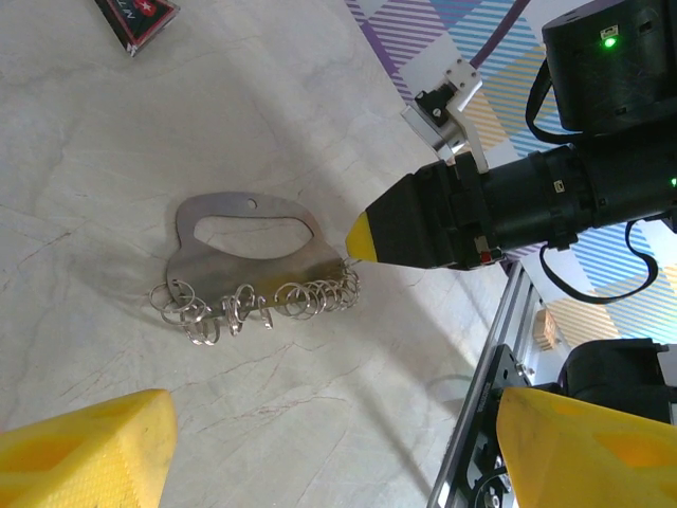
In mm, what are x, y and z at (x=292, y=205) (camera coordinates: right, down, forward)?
(-31, -39, 323)

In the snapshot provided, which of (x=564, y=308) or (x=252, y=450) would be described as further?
(x=564, y=308)

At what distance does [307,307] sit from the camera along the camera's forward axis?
0.955ft

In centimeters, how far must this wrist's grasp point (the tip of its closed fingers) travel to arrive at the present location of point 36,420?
14.3

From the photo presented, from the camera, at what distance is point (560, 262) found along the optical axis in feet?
2.075

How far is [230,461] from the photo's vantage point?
0.213m

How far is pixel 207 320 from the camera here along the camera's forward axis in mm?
235

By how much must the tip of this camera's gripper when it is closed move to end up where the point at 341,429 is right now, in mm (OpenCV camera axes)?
(5, 79, 181)

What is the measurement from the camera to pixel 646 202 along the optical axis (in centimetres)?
23.0

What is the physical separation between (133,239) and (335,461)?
0.593 feet

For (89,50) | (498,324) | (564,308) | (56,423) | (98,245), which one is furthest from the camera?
(564,308)

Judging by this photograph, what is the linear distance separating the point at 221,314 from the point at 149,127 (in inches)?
4.90

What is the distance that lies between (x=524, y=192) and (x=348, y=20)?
1.334 ft

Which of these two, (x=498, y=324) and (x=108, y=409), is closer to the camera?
(x=108, y=409)

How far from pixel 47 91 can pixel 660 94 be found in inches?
12.40

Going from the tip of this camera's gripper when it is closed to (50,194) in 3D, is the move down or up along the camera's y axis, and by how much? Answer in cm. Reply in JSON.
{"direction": "up", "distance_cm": 6.5}

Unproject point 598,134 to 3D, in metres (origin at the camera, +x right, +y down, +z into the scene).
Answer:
(0.143, -0.065, 0.221)

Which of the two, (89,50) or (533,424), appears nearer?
(533,424)

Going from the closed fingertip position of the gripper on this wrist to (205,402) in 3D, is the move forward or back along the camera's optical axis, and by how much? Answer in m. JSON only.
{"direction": "forward", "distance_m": 0.124}

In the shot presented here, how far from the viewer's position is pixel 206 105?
299 mm

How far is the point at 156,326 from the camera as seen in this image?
21.3cm

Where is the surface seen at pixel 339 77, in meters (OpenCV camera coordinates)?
(0.007, -0.198, 0.460)

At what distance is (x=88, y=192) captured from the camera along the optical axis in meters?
0.214

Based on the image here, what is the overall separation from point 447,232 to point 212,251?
0.474 ft

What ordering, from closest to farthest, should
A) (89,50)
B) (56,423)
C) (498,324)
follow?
(56,423) < (89,50) < (498,324)

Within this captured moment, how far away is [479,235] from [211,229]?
165 mm

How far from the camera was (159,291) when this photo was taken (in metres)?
0.221
